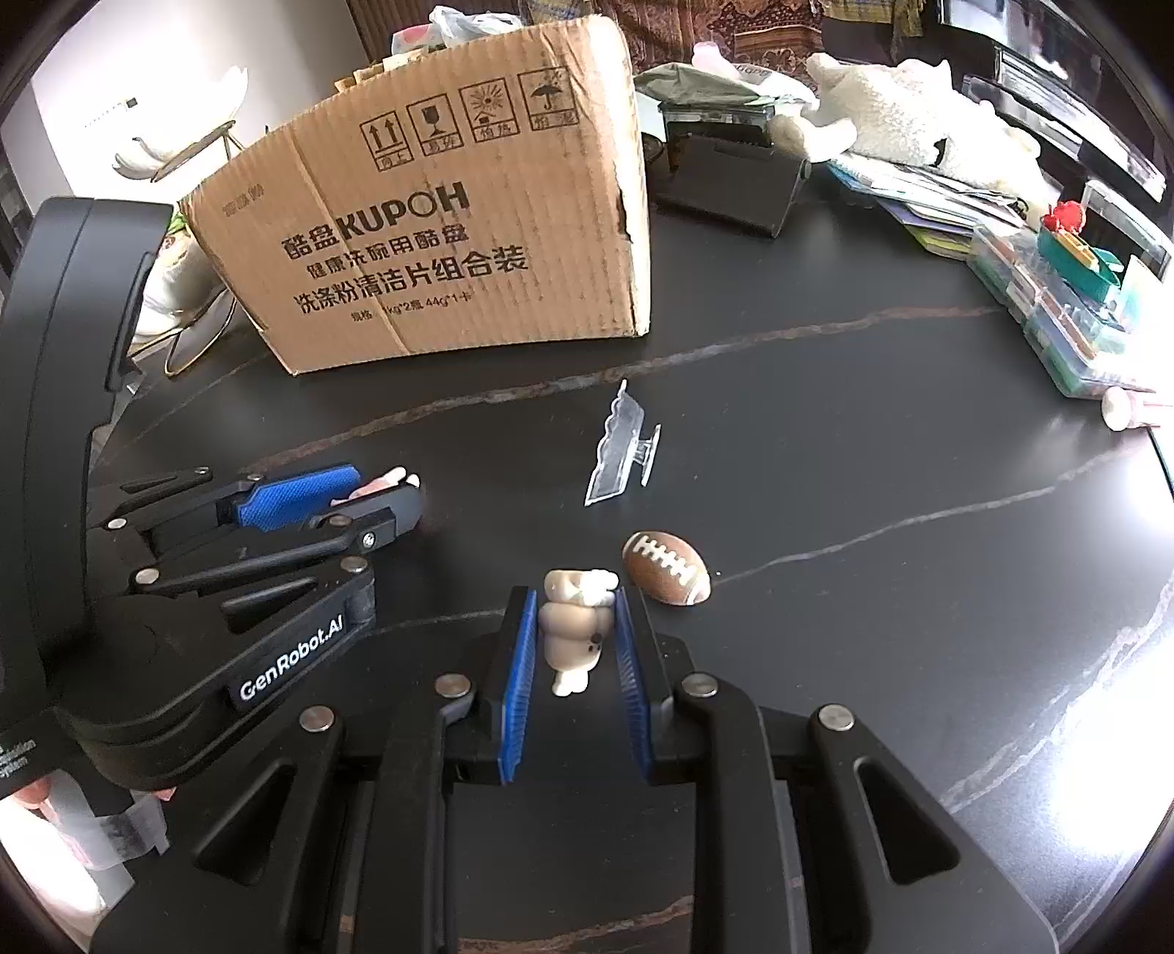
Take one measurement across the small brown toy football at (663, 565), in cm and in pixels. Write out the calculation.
Physical size ~ 3.1 cm
Edges: (632, 536), (702, 602)
Size in the image = sqrt((702 - 632)**2 + (602 - 536)**2) = 96 px
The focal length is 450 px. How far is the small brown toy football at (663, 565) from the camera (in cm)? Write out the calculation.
Distance = focal length * physical size / size in the image = 450 * 3.1 / 96 = 14.5 cm
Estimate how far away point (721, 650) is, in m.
0.133
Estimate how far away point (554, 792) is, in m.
0.118
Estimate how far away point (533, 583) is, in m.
0.159
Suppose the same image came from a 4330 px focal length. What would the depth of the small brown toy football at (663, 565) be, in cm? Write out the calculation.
Distance = focal length * physical size / size in the image = 4330 * 3.1 / 96 = 139.8 cm
